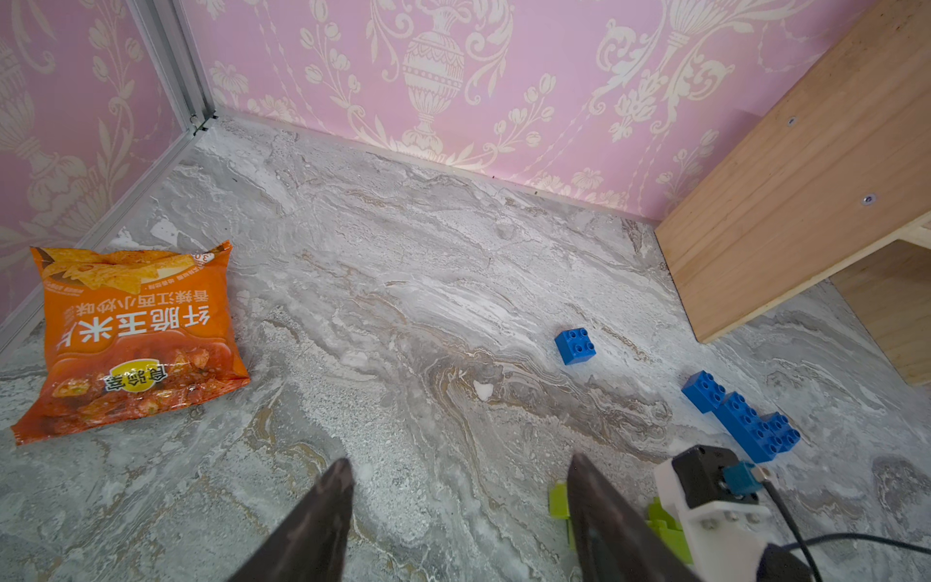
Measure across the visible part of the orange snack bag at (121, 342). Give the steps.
Real span ~ 12.4 cm
Opposite edges: (110, 253), (132, 418)
Span in the image = sqrt((132 - 110)**2 + (418 - 253)**2) = 166 px
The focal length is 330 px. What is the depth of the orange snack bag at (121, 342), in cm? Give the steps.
Distance from the camera = focal length * real span / span in the image = 330 * 12.4 / 166 = 24.7 cm
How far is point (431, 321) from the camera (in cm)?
35.7
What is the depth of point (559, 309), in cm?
41.5
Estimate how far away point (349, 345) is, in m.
0.32
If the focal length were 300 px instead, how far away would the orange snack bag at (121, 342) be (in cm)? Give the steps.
Distance from the camera = focal length * real span / span in the image = 300 * 12.4 / 166 = 22.4 cm
